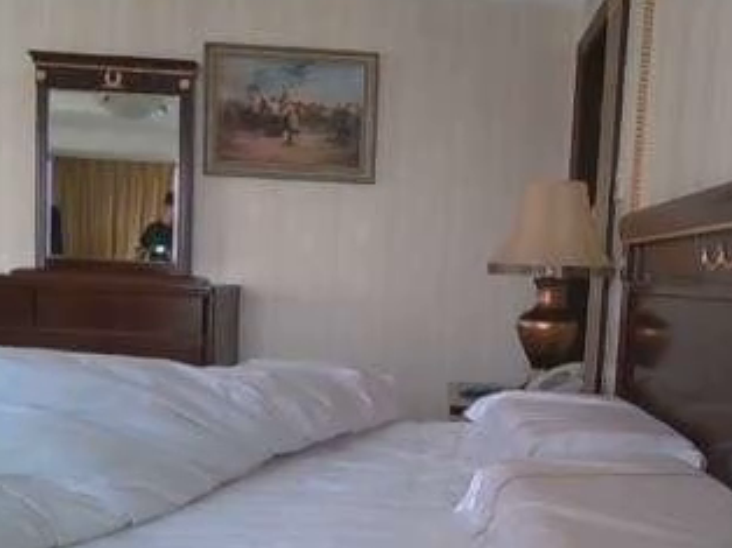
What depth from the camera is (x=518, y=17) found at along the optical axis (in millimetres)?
4410

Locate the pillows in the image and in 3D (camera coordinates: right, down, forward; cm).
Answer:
(576,430), at (44.0, 32.4, 184.8)

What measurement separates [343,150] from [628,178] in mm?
1823

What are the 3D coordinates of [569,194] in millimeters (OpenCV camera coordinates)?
(685, -264, 3049)

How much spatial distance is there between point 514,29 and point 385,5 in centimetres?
60.7

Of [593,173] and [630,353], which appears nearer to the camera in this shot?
[630,353]

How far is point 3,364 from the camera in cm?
133.6

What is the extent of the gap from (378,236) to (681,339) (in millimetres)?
2566

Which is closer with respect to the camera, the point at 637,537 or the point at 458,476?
the point at 637,537

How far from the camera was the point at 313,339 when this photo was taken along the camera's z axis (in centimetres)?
449.0

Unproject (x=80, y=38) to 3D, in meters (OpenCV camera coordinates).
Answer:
(-1.287, -1.064, 4.579)

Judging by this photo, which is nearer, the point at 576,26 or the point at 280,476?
the point at 280,476

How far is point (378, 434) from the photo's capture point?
2.323 metres

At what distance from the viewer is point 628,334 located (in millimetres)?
2582

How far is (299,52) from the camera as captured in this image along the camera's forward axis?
14.722 feet

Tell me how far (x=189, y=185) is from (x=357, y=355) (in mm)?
1112

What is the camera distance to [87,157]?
14.862 feet

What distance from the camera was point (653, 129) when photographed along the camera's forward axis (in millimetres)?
2660
